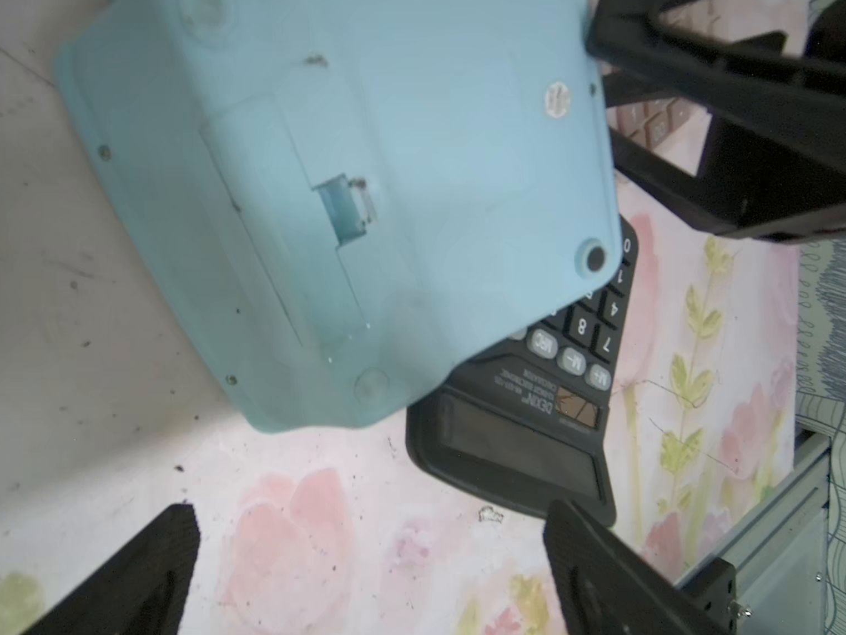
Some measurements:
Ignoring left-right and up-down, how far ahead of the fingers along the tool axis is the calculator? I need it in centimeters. 5.1 centimetres
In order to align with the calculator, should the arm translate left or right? right
